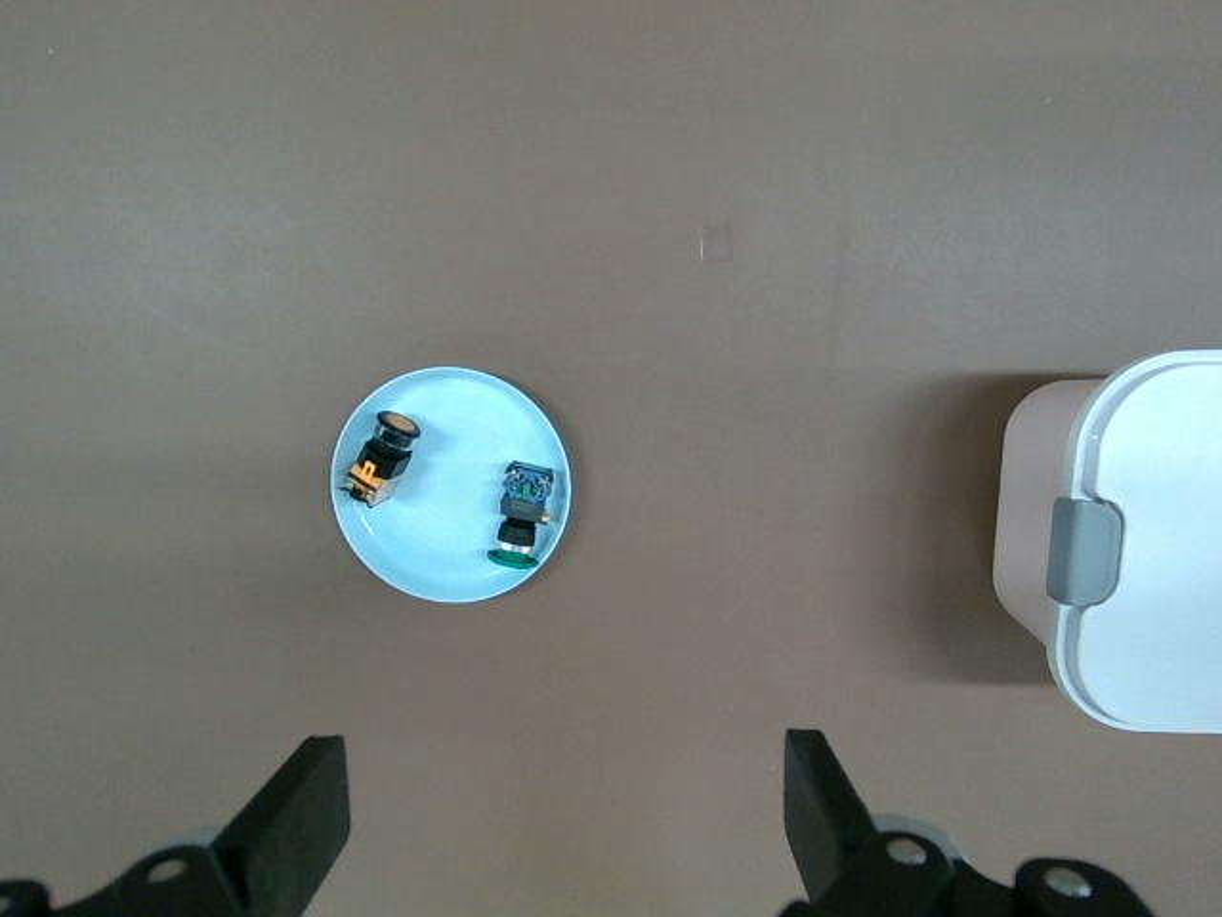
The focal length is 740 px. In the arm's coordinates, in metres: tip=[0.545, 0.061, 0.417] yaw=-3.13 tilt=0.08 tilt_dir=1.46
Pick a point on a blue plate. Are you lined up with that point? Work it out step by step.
Blue plate: at (451, 507)
Where the gripper would land: (609, 454)
Gap right in the picture ≈ -0.126 m
Gap up in the picture ≈ -0.040 m
Picture right, in the arm's axes = (cos(yaw), sin(yaw)) = (cos(-3.13), sin(-3.13)) = (-1.000, -0.012)
Picture up, in the arm's axes = (-sin(yaw), cos(yaw)) = (0.012, -1.000)
Move = gap right · picture right + gap up · picture up = -0.126 · (-1.000, -0.012) + (-0.040) · (0.012, -1.000) = (0.126, 0.042) m
Target = tip + move = (0.545, 0.061) + (0.126, 0.042) = (0.671, 0.103) m
Length of the move = √(0.126² + 0.042²) = 0.133 m
Lined up (within 0.02 m)? 0.133 ≥ 0.02, so no
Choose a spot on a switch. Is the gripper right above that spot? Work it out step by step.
Switch: at (382, 453)
Where the gripper would land: (609, 454)
Gap right in the picture ≈ -0.167 m
Gap up in the picture ≈ 0.010 m
Picture right, in the arm's axes = (cos(yaw), sin(yaw)) = (cos(-3.13), sin(-3.13)) = (-1.000, -0.012)
Picture up, in the arm's axes = (-sin(yaw), cos(yaw)) = (0.012, -1.000)
Move = gap right · picture right + gap up · picture up = -0.167 · (-1.000, -0.012) + 0.010 · (0.012, -1.000) = (0.167, -0.008) m
Target = tip + move = (0.545, 0.061) + (0.167, -0.008) = (0.712, 0.053) m
Length of the move = √(0.167² + (-0.008)²) = 0.167 m
Lined up (within 0.02 m)? 0.167 ≥ 0.02, so no
